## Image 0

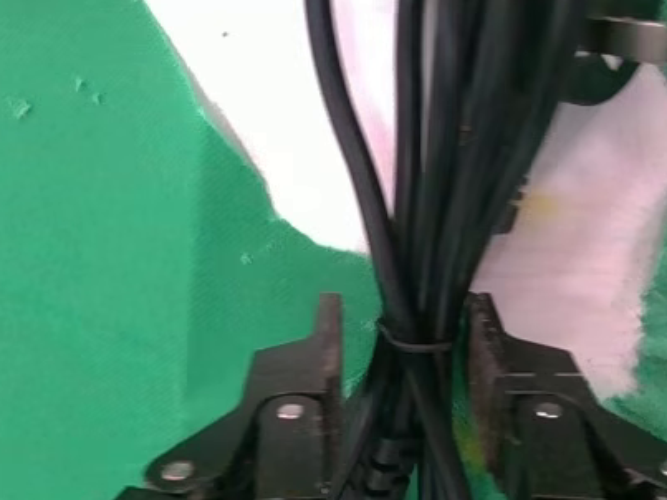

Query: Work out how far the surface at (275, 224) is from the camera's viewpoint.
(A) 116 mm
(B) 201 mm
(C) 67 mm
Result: (B) 201 mm
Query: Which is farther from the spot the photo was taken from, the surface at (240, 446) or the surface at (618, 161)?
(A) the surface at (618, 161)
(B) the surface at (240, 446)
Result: (A) the surface at (618, 161)
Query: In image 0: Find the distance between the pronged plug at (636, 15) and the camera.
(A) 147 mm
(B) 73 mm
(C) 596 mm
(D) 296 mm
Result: (A) 147 mm
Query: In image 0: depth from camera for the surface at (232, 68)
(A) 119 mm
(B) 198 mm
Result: (B) 198 mm
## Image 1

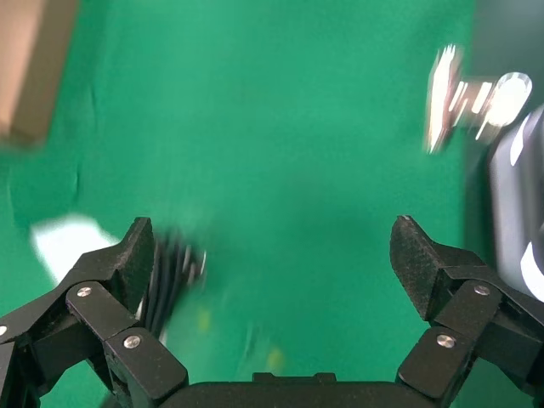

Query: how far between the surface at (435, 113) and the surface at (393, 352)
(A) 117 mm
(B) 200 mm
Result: (B) 200 mm
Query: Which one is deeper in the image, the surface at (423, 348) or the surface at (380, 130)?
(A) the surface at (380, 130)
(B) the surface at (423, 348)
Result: (A) the surface at (380, 130)
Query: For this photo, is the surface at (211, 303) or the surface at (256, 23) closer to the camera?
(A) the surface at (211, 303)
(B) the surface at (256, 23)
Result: (A) the surface at (211, 303)
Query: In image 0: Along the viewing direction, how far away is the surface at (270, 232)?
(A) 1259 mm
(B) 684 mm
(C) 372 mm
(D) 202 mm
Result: (D) 202 mm
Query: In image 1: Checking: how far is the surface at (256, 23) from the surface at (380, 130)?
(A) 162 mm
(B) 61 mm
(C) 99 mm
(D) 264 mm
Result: (A) 162 mm
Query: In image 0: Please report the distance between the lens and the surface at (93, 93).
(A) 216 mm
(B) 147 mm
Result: (A) 216 mm
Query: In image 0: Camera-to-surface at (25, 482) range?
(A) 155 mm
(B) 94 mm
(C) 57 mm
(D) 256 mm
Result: (D) 256 mm
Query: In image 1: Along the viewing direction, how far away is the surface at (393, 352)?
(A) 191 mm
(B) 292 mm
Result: (B) 292 mm
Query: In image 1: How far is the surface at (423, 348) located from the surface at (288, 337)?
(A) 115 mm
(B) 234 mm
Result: (B) 234 mm
